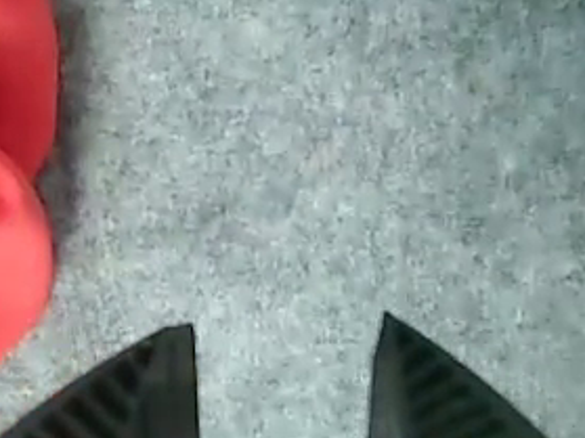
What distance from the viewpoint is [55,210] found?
8.50 inches

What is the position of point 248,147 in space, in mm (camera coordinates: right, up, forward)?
(-10, 16, 212)

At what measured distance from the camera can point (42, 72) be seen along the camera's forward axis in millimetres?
187

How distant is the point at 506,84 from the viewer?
20.9 centimetres

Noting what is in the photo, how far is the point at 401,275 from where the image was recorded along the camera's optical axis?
0.735 ft

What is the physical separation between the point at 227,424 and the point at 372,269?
5.3 centimetres

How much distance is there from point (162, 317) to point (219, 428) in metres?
0.032

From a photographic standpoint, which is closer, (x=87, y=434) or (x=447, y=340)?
(x=87, y=434)

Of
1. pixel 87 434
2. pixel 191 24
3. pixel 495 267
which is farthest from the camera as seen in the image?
pixel 495 267

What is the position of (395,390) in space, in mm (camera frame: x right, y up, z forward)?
(13, -21, 118)

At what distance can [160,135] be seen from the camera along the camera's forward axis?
0.210 metres

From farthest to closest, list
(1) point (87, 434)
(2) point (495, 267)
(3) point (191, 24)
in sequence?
(2) point (495, 267) → (3) point (191, 24) → (1) point (87, 434)

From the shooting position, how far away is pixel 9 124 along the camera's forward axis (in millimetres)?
186

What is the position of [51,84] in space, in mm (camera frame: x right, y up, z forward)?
(-50, 28, 192)

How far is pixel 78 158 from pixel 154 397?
0.344ft

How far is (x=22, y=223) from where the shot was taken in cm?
16.8

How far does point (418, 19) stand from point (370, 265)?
0.189 ft

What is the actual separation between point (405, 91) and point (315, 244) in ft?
0.134

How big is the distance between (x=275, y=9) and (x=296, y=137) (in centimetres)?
2.9

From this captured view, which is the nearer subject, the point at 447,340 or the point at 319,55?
the point at 319,55

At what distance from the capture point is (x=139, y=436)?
0.371ft

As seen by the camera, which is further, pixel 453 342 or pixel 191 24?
pixel 453 342

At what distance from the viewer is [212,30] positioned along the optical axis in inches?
7.98
